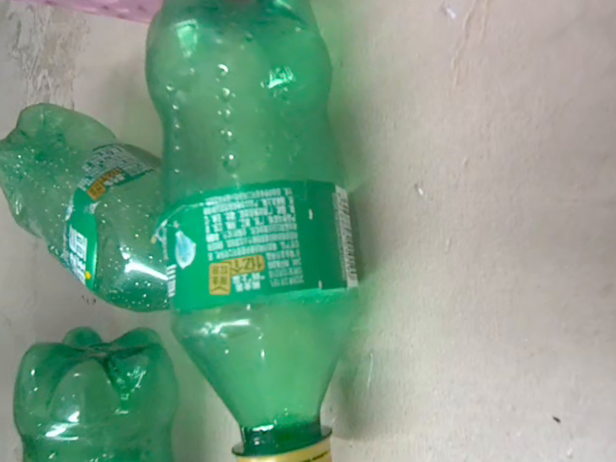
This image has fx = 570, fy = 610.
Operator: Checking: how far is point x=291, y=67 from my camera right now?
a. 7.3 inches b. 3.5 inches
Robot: a.
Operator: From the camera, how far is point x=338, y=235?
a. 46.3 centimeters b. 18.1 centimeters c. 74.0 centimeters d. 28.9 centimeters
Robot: b.
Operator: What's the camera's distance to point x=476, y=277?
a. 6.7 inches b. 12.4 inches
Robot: a.
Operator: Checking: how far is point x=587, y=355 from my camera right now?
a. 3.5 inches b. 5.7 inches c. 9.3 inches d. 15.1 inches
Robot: b.
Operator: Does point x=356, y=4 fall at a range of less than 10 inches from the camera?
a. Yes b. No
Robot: a.
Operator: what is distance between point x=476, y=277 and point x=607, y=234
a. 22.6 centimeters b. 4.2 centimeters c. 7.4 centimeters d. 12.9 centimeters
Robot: b.
